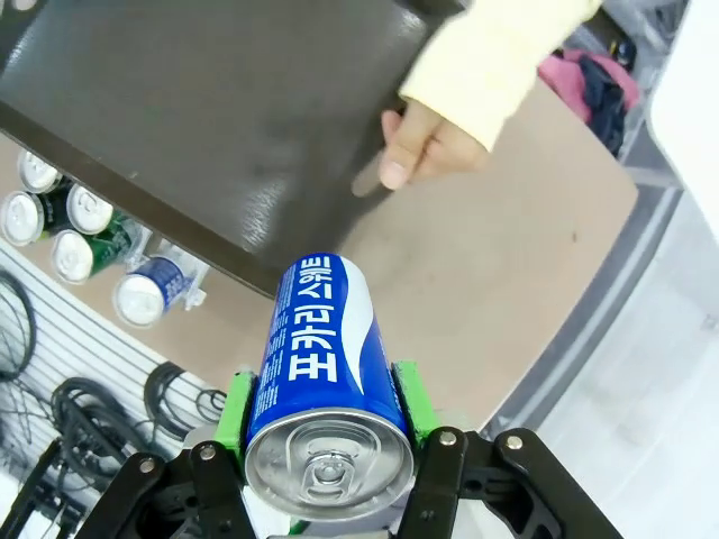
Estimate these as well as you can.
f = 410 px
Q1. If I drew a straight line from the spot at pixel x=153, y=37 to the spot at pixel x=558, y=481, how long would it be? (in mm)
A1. ~392 millimeters

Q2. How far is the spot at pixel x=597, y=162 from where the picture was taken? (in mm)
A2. It's roughly 523 millimeters from the lens.

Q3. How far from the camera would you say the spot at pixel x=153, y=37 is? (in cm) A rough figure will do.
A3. Roughly 27 centimeters from the viewpoint.

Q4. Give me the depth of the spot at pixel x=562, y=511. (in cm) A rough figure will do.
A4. Roughly 7 centimeters.

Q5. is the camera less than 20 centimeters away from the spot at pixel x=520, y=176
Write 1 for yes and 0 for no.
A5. 0

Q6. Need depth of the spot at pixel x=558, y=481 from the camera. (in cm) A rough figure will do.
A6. The spot at pixel x=558, y=481 sits about 8 centimeters away.

